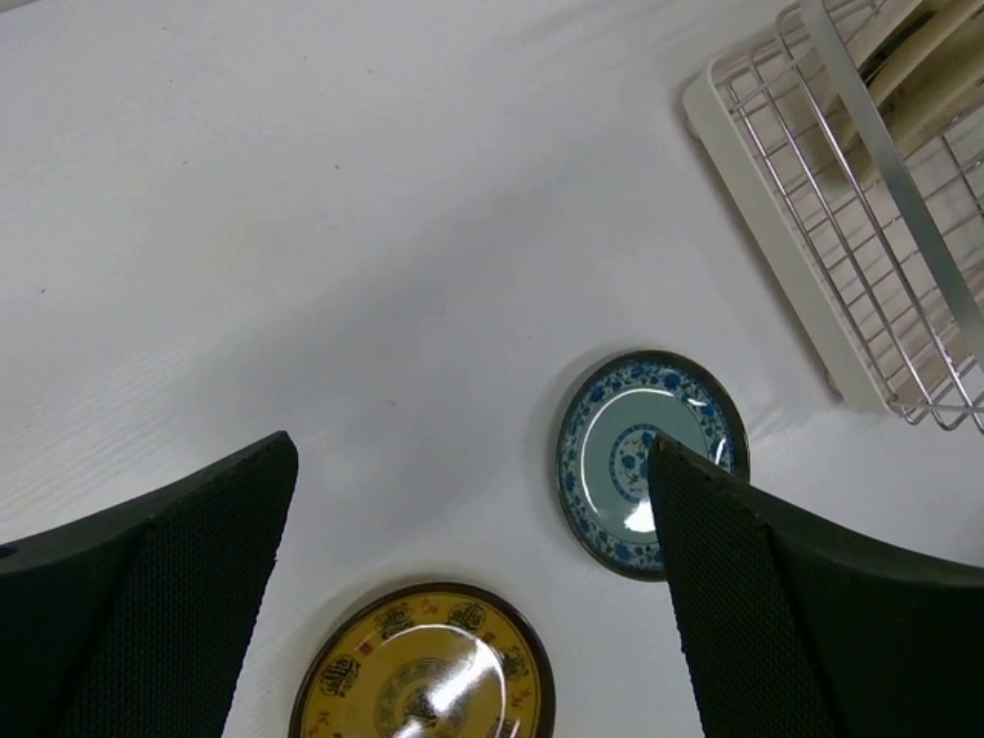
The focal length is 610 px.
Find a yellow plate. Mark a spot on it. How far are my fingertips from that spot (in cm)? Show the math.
Where the fingertips would meet: at (467, 442), depth ≈ 14.9 cm
Yellow plate: at (438, 660), depth ≈ 34.8 cm
Forward = object depth - fingertip depth = 34.8 - 14.9 = 19.9 cm
Right of the fingertips ≈ -2.5 cm
Down from the fingertips ≈ 14.9 cm
Total distance = sqrt(forward^2 + right^2 + down^2) = sqrt(19.9^2 + (-2.5)^2 + 14.9^2) = 25.0 cm
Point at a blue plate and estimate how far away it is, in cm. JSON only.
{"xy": [643, 395], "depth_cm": 41.1}
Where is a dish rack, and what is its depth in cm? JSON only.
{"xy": [877, 262], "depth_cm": 47.2}
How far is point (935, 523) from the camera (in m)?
0.502
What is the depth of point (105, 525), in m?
0.089
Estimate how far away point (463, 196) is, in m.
0.386
